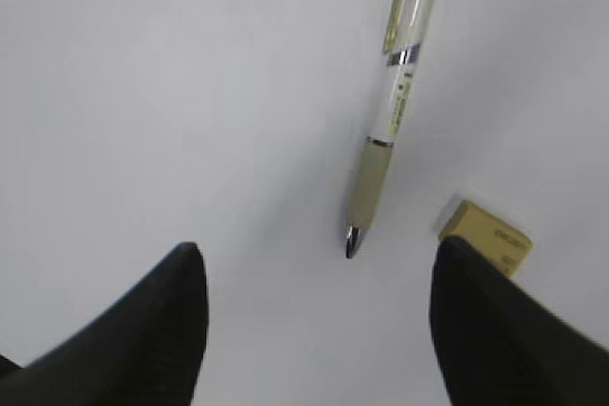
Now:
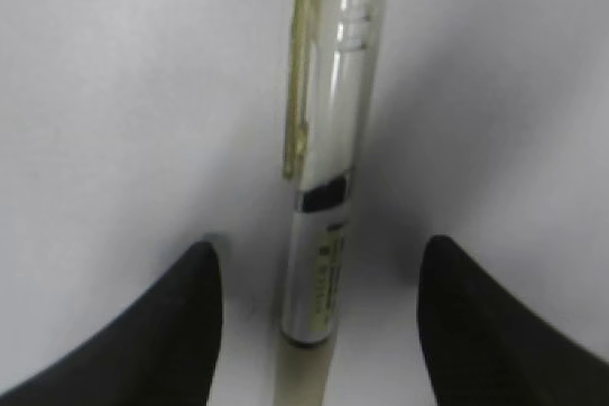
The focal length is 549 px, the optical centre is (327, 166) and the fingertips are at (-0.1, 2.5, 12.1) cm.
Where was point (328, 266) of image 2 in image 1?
[401, 97]
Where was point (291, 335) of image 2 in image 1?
[374, 138]
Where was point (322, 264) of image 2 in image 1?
[398, 95]
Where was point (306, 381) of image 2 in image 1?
[378, 167]
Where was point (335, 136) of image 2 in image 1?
[415, 24]
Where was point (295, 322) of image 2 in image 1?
[378, 129]
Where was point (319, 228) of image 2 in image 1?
[399, 74]
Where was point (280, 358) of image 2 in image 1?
[365, 152]
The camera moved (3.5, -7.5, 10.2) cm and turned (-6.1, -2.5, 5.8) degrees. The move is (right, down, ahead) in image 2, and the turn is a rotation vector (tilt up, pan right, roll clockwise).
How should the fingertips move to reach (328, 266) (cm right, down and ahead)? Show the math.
In image 1: (401, 97)
Lens distortion: small
Without the rotation = (401, 97) rotated by (6.1, 2.5, -5.8) degrees = (417, 27)
Parallax in y = 27 − 266 = -239 px
Pixels from centre = 27 − 166 = -139 px
Depth = (focal length × move down − pixels from centre × move ahead) / parallax = (549 × (-7.5) − (-139) × 10.2) / (-239) = (-4117.5 − (-1417.8)) / (-239) = -2699.7 / (-239) = 11.3 cm
Right of the camera = (x − centre x) × depth / focal length = (328 − 327) × 11.3 / 549 = 0.0 cm
Down from the camera = (y − centre y) × depth / focal length = (266 − 166) × 11.3 / 549 = 2.1 cm
From the fingertips = (right, down, depth) − fingertips = (0.0, 2.1, 11.3) − (-0.1, 2.5, 12.1) = (0.1, -0.4, -0.8) cm
Is that point where the fingertips would close? yes
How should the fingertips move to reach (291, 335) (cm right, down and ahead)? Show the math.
In image 1: (374, 138)
Lens distortion: small
Without the rotation = (374, 138) rotated by (6.1, 2.5, -5.8) degrees = (393, 73)
Parallax in y = 73 − 335 = -262 px
Pixels from centre = 73 − 166 = -93 px
Depth = (focal length × move down − pixels from centre × move ahead) / parallax = (549 × (-7.5) − (-93) × 10.2) / (-262) = (-4117.5 − (-948.6)) / (-262) = -3168.9 / (-262) = 12.1 cm
Right of the camera = (x − centre x) × depth / focal length = (291 − 327) × 12.1 / 549 = -0.8 cm
Down from the camera = (y − centre y) × depth / focal length = (335 − 166) × 12.1 / 549 = 3.7 cm
From the fingertips = (right, down, depth) − fingertips = (-0.8, 3.7, 12.1) − (-0.1, 2.5, 12.1) = (-0.7, 1.2, 0.0) cm
Is that point where the fingertips would close? maybe
